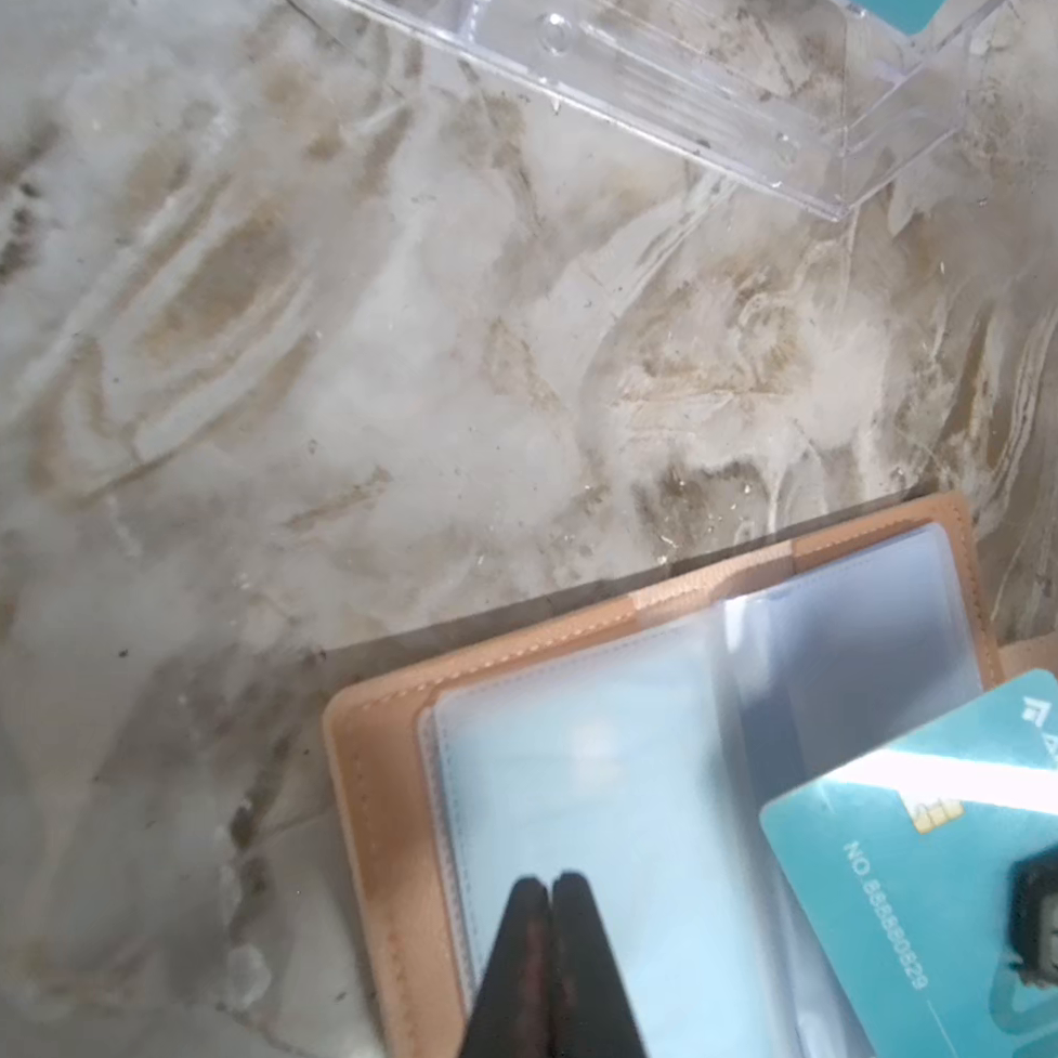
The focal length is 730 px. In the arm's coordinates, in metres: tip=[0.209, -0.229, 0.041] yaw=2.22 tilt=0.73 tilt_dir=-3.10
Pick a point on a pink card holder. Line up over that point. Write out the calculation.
Pink card holder: pixel (383, 839)
Going straight down, the gripper lands at: (469, 870)
Error right in the image ≈ -0.014 m
Error up in the image ≈ 0.007 m
Image right, in the arm's axes = (cos(yaw), sin(yaw)) = (cos(2.22), sin(2.22)) = (-0.605, 0.797)
Image up, in the arm's axes = (-sin(yaw), cos(yaw)) = (-0.797, -0.605)
Move = error right × image right + error up × image up = -0.014 × (-0.605, 0.797) + 0.007 × (-0.797, -0.605) = (0.003, -0.015) m
Goal = tip + move = (0.209, -0.229) + (0.003, -0.015) = (0.212, -0.244) m
Distance to move = √(0.003² + (-0.015)²) = 0.015 m
Lined up before moving (within 0.02 m)? 0.015 < 0.02, so yes
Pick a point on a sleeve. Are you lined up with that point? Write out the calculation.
Sleeve: pixel (591, 782)
Going straight down, the gripper lands at: (469, 870)
Error right in the image ≈ 0.023 m
Error up in the image ≈ 0.010 m
Image right, in the arm's axes = (cos(yaw), sin(yaw)) = (cos(2.22), sin(2.22)) = (-0.605, 0.797)
Image up, in the arm's axes = (-sin(yaw), cos(yaw)) = (-0.797, -0.605)
Move = error right × image right + error up × image up = 0.023 × (-0.605, 0.797) + 0.010 × (-0.797, -0.605) = (-0.022, 0.012) m
Goal = tip + move = (0.209, -0.229) + (-0.022, 0.012) = (0.187, -0.217) m
Distance to move = √((-0.022)² + 0.012²) = 0.025 m
Lined up (within 0.02 m)? 0.025 ≥ 0.02, so no
